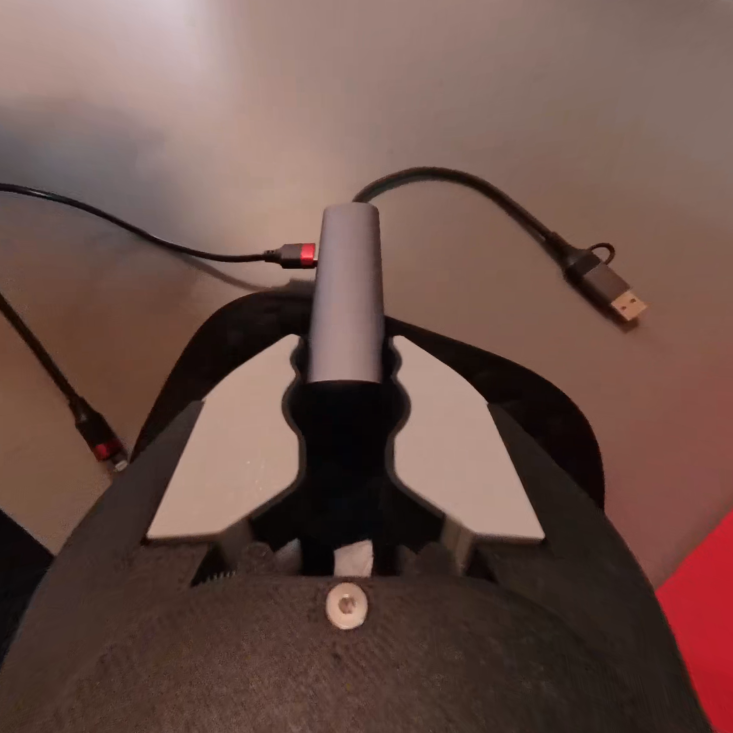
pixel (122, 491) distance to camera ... 2.7 in
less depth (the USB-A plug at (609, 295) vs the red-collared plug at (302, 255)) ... The red-collared plug
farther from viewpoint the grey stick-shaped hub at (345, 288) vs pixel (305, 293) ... Pixel (305, 293)
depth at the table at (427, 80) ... 9.1 in
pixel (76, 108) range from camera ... 7.6 in
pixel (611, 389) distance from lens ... 7.0 in
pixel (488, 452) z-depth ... 3.2 in
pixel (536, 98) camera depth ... 9.3 in
